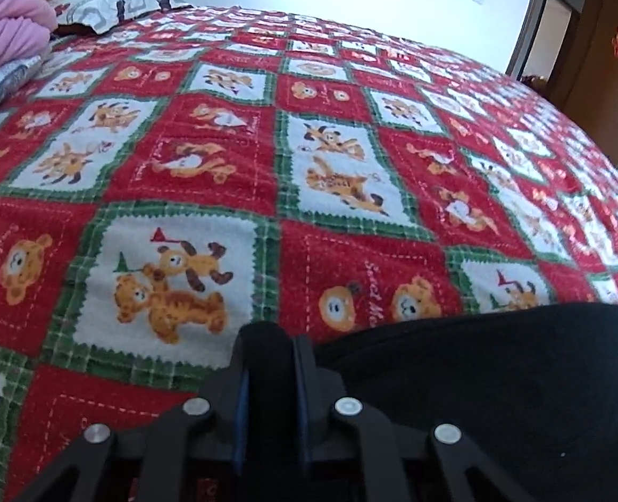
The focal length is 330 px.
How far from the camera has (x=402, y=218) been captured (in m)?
0.20

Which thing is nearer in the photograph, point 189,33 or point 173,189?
point 173,189

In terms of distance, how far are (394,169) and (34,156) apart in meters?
0.28

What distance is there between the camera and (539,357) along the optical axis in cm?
13.3

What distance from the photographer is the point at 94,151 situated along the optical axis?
0.18 m

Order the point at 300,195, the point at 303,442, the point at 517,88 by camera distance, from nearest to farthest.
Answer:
1. the point at 303,442
2. the point at 300,195
3. the point at 517,88

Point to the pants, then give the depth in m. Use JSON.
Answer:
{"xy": [520, 388], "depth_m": 0.119}

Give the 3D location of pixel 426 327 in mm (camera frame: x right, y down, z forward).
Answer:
(50, 31, 129)

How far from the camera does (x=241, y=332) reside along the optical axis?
0.359 feet

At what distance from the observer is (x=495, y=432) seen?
0.10m

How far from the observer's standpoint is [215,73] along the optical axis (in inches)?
12.38

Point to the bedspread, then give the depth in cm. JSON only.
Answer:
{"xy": [185, 155], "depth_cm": 19.4}

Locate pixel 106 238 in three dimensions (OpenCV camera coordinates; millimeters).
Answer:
(-96, -7, 134)

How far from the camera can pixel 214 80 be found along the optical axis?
0.981ft

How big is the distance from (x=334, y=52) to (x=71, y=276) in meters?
0.56

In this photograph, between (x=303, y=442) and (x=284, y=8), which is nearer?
(x=303, y=442)

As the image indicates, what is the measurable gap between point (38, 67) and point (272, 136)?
1.236 feet

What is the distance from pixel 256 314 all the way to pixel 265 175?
10.0 centimetres

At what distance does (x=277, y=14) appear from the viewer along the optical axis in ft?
2.90
